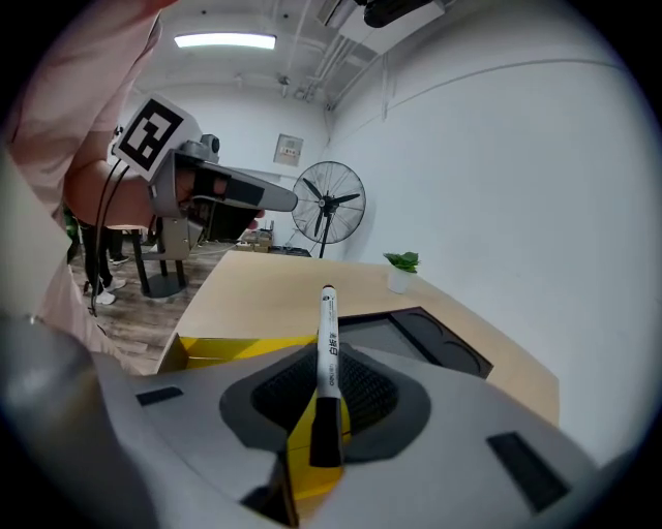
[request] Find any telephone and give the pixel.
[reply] I can't see the telephone here.
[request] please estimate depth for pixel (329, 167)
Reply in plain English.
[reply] About 119.1 centimetres.
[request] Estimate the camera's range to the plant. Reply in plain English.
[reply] I'd say 52.1 centimetres.
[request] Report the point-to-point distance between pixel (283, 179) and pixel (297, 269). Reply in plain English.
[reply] Straight line: 247.3 centimetres.
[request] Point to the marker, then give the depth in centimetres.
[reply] (327, 327), 11.9 centimetres
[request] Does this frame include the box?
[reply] yes
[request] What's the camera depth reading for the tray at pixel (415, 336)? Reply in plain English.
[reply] 23.5 centimetres, roughly.
